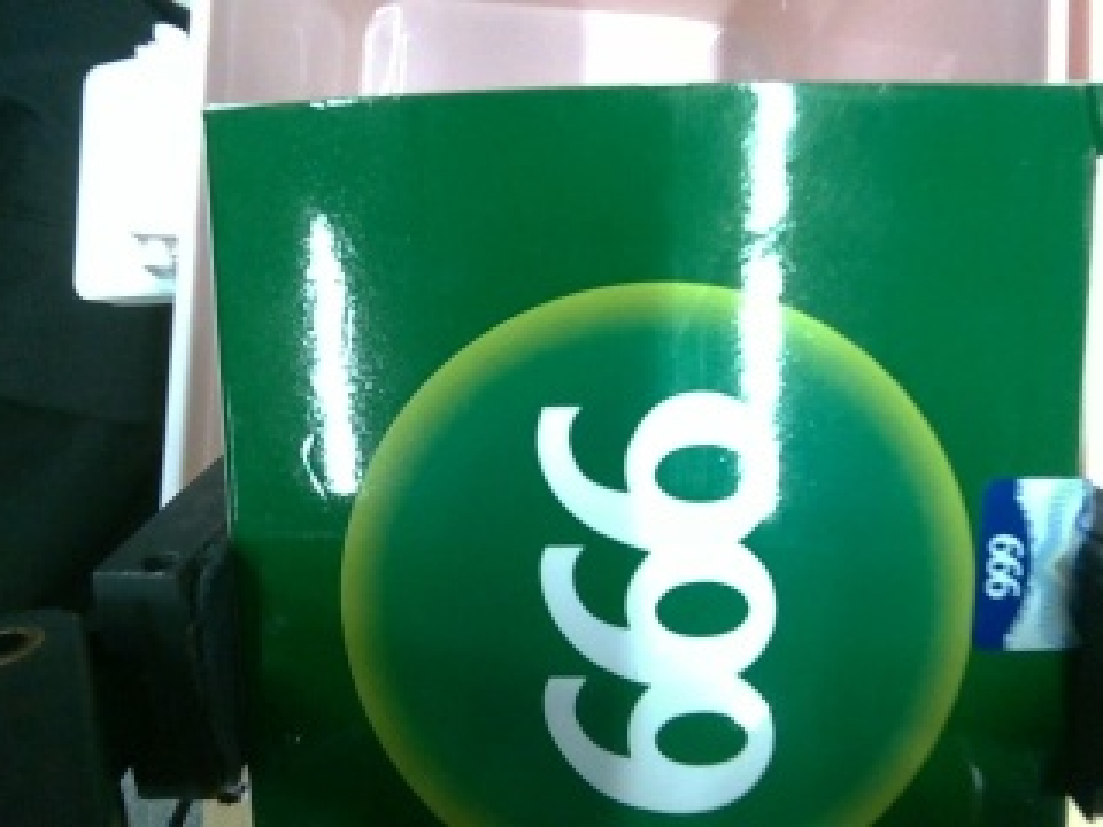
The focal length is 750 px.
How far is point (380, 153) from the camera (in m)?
0.063
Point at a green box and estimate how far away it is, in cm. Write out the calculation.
Location: (653, 332)
Opposite edges: (227, 457), (1075, 451)
Size in the image = √((1075 − 227)² + (457 − 451)²) = 848 px
Real size ≈ 7.7 cm
Distance = focal length × real size / size in the image = 750 × 7.7 / 848 = 6.8 cm
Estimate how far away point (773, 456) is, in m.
0.066
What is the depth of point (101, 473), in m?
0.246
